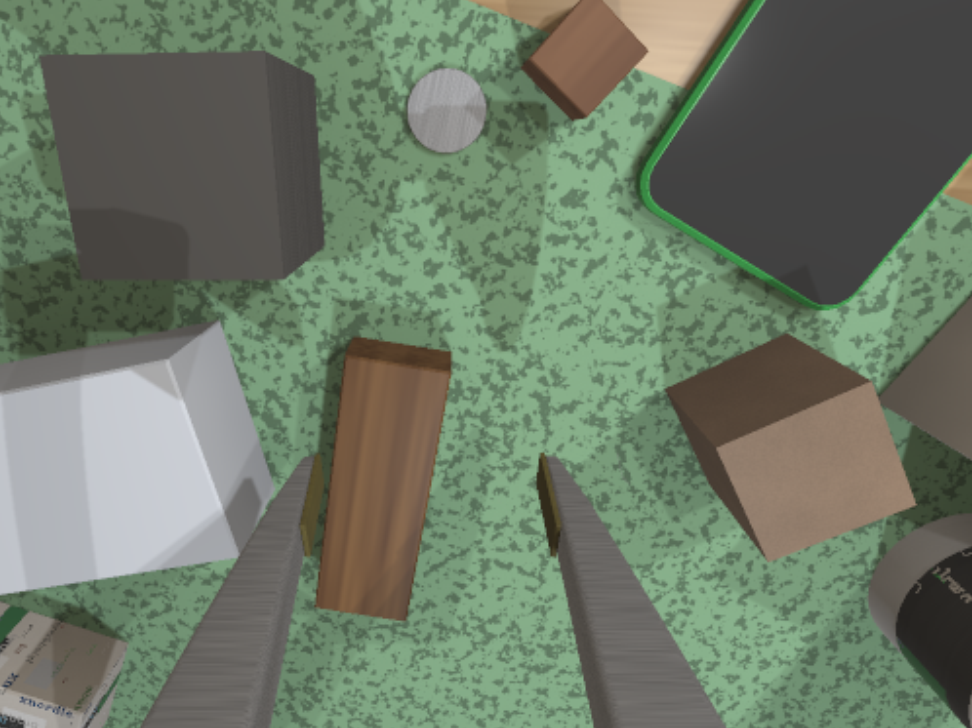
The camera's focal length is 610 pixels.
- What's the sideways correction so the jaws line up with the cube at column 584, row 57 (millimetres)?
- right 39 mm
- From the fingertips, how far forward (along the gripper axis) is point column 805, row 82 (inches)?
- 2.1 in
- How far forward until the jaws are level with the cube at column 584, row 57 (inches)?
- 1.8 in
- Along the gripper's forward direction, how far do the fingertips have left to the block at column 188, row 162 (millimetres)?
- 15 mm
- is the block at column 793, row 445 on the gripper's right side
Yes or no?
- yes
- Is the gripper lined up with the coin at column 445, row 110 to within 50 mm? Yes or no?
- no
